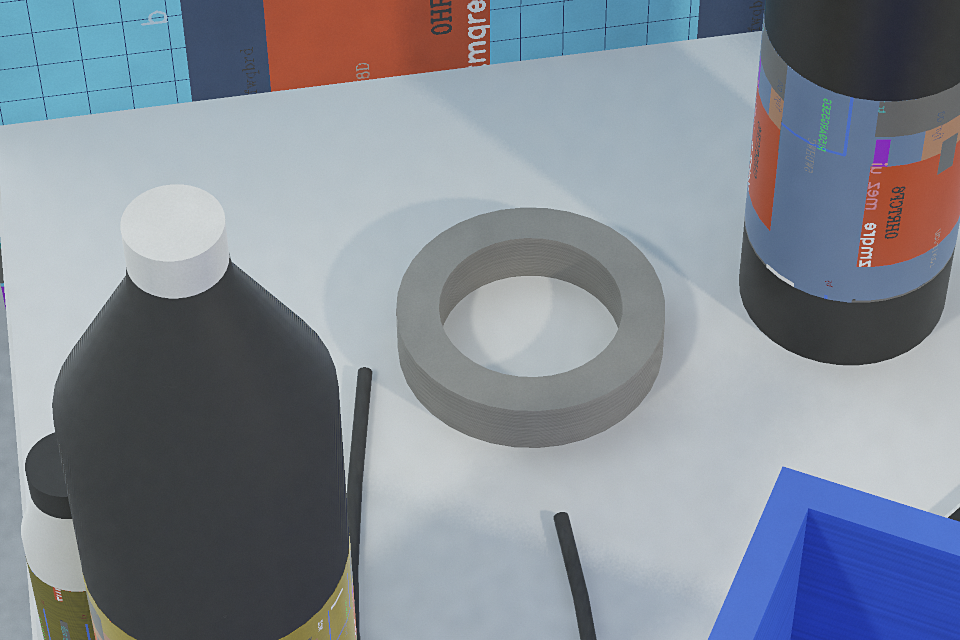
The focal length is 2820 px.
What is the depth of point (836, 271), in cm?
113.0
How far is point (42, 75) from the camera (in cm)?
124.9
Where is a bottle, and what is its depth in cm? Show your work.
Pixel: (203, 446)
Opposite edges: (54, 427), (339, 406)
Apparent size = sqrt((339 - 54)^2 + (427 - 406)^2) = 286 px
Real size ≈ 8.7 cm
Distance = focal length * real size / apparent size = 2820 * 8.7 / 286 = 85.8 cm
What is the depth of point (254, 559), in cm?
86.2
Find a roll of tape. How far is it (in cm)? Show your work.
Pixel: (542, 398)
Opposite edges: (397, 327), (664, 327)
Apparent size = 664 - 397 = 267 px
Real size ≈ 11.0 cm
Distance = focal length * real size / apparent size = 2820 * 11.0 / 267 = 116.2 cm
